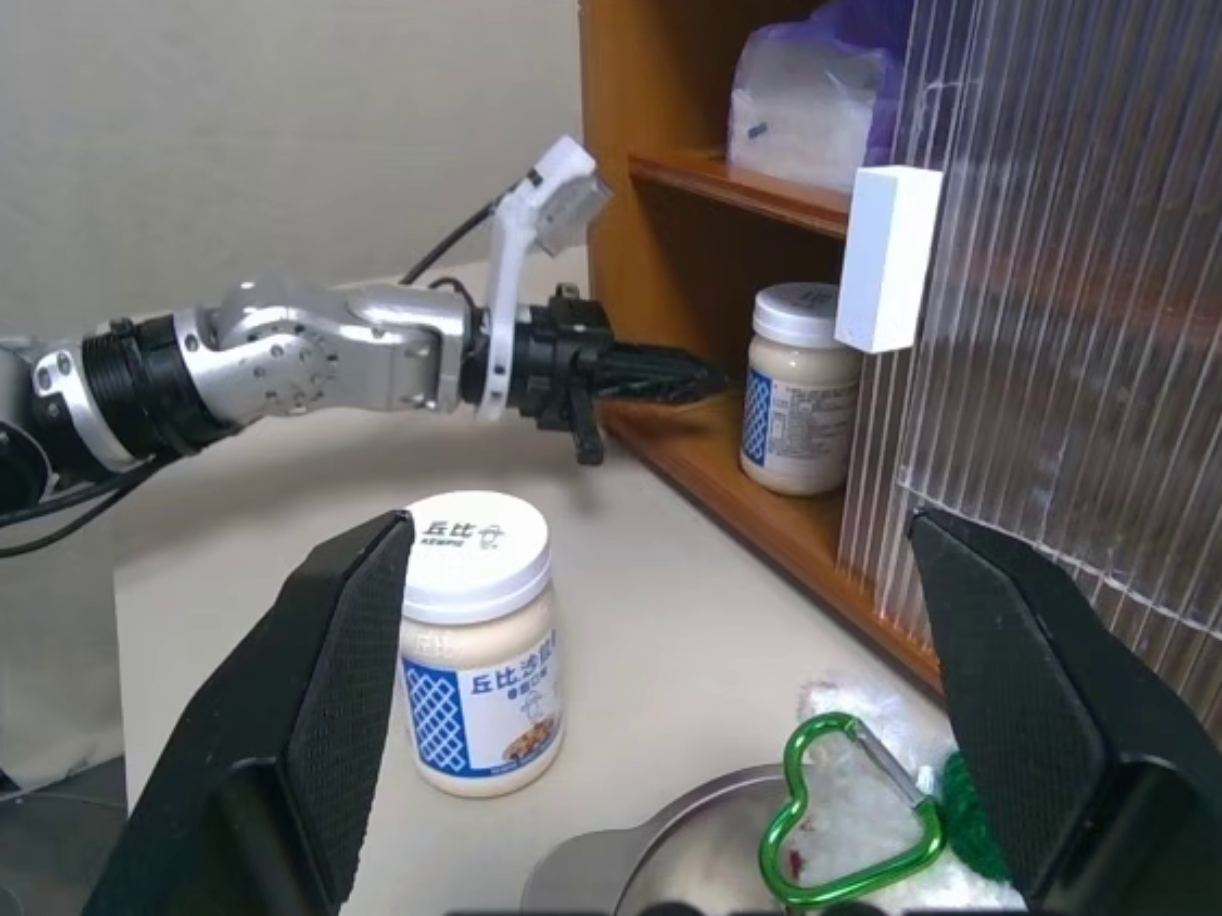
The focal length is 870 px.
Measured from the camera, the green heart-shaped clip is 7 inches away.
